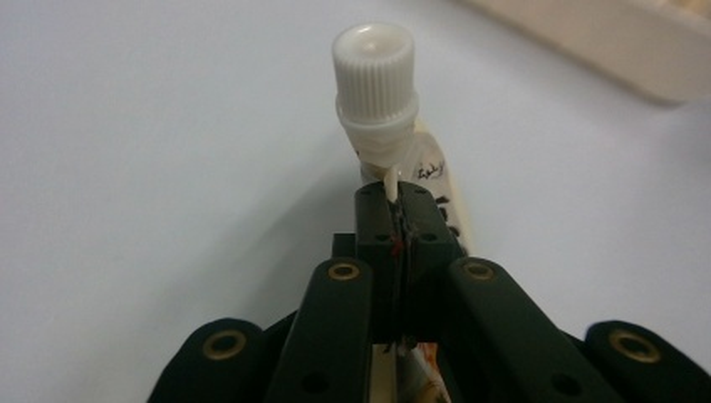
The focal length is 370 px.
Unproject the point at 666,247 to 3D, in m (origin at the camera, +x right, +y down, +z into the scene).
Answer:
(0.149, 0.022, 0.173)

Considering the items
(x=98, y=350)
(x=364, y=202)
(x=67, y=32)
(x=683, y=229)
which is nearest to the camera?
(x=364, y=202)

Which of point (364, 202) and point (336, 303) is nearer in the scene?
point (336, 303)

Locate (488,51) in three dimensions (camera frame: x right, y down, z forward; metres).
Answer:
(0.084, -0.095, 0.228)

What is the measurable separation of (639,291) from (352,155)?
14.8 cm

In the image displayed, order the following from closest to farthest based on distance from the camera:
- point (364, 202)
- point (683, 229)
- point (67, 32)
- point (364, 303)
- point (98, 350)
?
point (364, 303), point (364, 202), point (98, 350), point (683, 229), point (67, 32)

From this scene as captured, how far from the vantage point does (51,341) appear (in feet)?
0.489

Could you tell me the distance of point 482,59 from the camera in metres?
0.224

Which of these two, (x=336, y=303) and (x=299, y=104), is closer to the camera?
(x=336, y=303)

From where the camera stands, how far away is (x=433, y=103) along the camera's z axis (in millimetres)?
209

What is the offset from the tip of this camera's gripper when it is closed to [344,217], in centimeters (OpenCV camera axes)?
(-1.5, 0.0, 6.3)

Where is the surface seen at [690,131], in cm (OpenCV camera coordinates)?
(18.8, -3.9, 20.3)

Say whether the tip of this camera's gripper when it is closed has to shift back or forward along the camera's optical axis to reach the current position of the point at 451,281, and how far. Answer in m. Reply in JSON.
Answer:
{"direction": "back", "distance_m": 0.040}

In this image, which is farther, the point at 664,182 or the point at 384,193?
the point at 664,182

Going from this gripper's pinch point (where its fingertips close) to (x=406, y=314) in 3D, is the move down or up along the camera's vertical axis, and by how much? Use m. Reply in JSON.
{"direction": "down", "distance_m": 0.018}

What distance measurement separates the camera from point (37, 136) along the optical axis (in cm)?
19.3

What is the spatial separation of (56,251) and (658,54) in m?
0.311

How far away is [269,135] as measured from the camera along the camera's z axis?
0.646ft

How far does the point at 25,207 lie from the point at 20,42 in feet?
0.396

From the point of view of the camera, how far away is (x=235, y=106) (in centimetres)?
20.5

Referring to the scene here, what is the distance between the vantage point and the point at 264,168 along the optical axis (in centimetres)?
18.7

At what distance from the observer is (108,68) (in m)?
0.216

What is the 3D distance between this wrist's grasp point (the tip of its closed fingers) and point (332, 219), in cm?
6.6

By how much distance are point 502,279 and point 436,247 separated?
0.015 meters

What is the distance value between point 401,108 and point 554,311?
12.3 centimetres

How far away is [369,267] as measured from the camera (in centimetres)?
7.5

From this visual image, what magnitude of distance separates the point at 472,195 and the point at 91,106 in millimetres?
214
